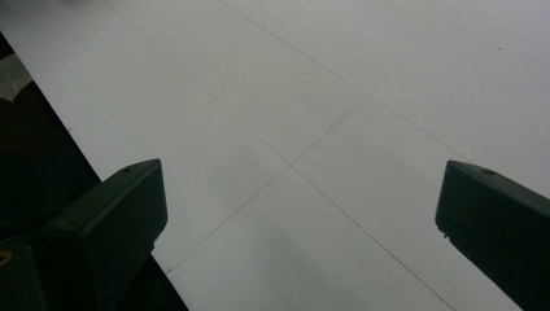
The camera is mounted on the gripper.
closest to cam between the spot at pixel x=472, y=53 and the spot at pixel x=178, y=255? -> spot at pixel x=178, y=255
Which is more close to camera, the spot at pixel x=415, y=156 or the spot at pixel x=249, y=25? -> spot at pixel x=415, y=156
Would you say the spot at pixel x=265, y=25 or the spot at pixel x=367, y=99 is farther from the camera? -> spot at pixel x=265, y=25
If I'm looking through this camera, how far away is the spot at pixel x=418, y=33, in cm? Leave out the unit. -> 27.2
